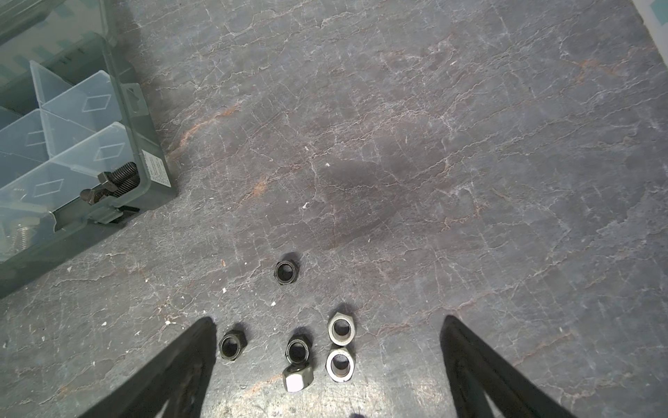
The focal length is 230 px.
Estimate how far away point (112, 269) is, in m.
0.254
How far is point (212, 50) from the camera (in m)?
0.301
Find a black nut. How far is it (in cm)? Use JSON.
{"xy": [233, 343], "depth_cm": 22.0}
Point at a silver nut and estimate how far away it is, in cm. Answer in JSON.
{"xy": [297, 373], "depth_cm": 19.1}
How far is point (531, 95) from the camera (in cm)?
24.0
